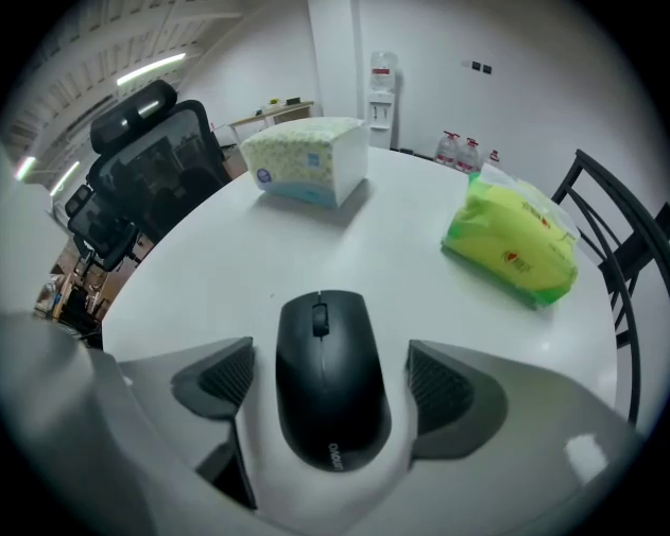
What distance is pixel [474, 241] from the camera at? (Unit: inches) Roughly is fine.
4
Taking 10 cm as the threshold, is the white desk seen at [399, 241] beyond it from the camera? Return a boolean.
True
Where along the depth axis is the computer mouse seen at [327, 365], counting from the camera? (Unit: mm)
81
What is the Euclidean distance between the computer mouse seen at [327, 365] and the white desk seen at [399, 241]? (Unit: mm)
122
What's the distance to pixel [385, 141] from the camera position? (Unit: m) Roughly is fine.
1.55
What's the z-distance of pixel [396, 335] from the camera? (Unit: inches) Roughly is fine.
4
